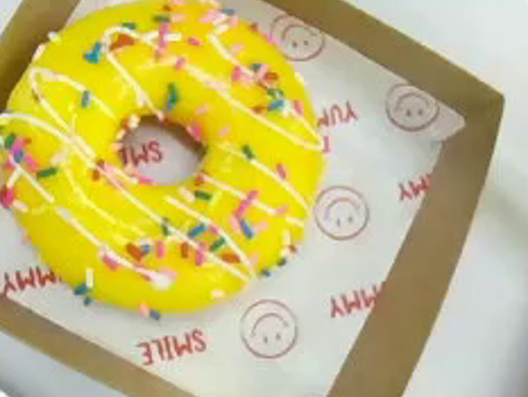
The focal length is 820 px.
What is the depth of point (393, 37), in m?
0.24
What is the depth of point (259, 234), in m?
0.22
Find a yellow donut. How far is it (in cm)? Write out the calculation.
Position in the image: (137, 243)
Edge pixels: (67, 27), (251, 277)
Span in pixels = √((251 - 67)² + (277 - 27)²) = 310 px
Physical span ≈ 8.7 cm
Distance = focal length · physical span / span in pixels = 820 · 8.7 / 310 = 23.0 cm
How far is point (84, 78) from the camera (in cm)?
22.1
